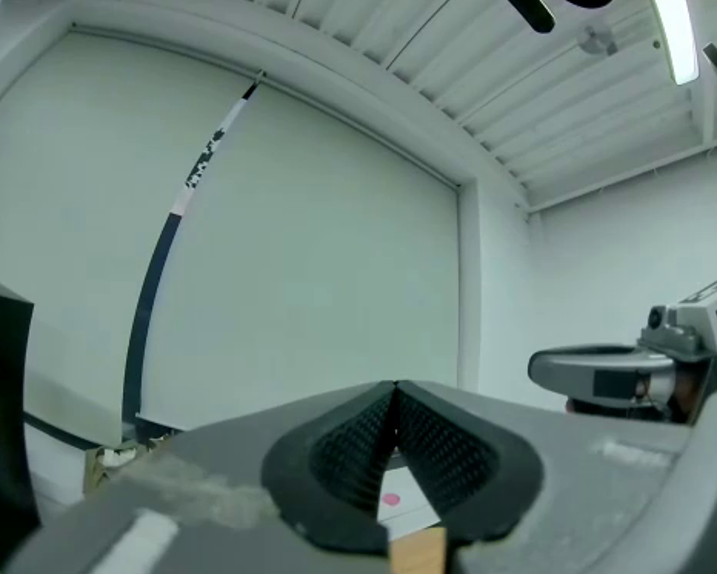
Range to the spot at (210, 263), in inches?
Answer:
37.5 inches
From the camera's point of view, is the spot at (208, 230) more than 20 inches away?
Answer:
yep
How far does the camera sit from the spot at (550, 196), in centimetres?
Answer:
176.5 centimetres
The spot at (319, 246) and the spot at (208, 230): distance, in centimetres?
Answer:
52.9 centimetres
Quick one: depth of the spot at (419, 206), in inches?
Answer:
58.8 inches
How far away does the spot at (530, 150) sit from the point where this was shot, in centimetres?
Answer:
149.6 centimetres
